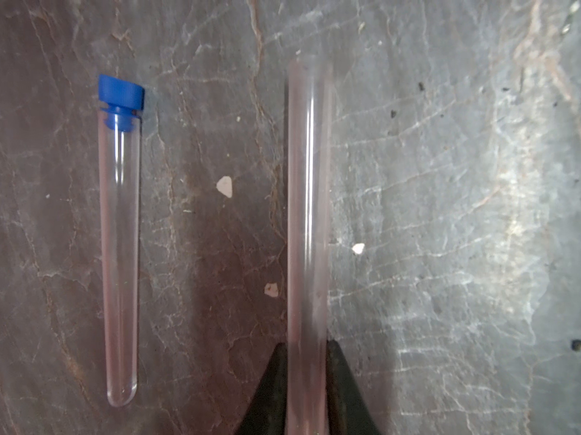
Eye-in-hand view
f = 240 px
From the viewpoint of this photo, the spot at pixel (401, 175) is 0.086 metres away.
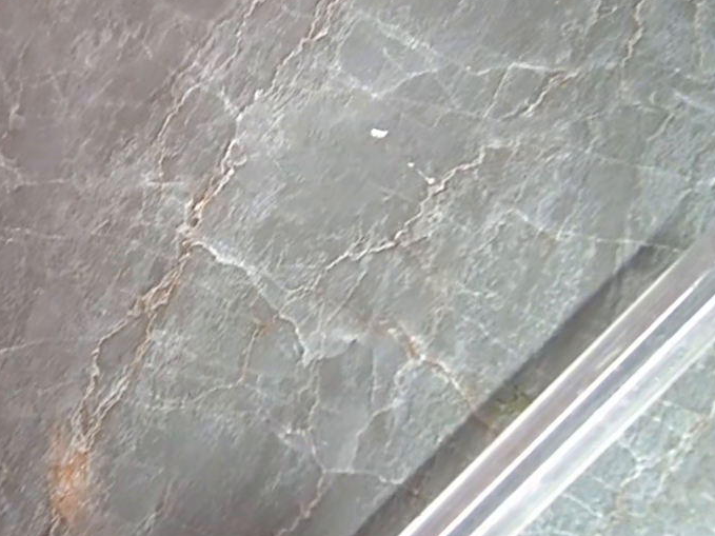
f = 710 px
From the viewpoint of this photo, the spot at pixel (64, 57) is 0.186 metres away.
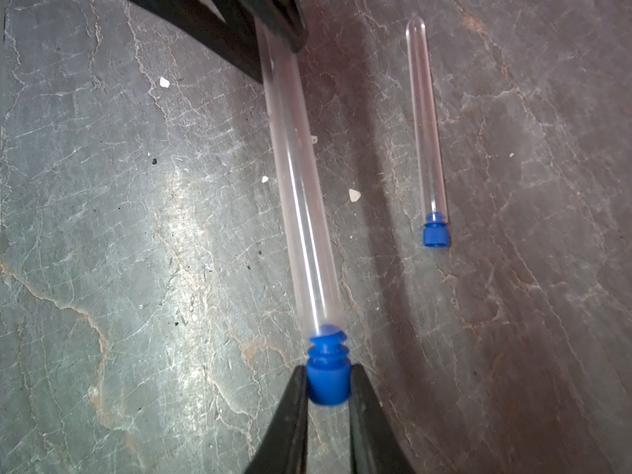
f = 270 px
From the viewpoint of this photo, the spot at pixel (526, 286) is 0.177 metres away.
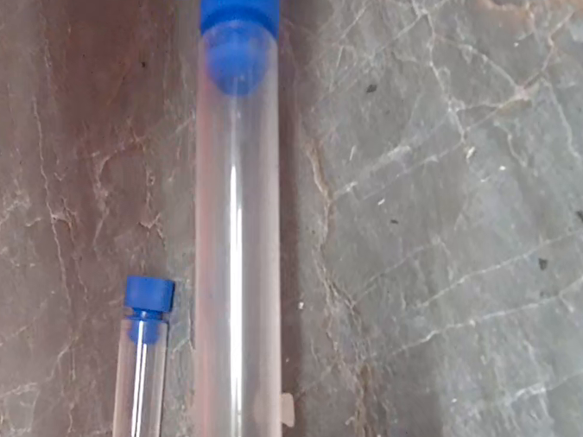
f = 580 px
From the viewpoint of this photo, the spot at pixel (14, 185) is 0.263 metres away.
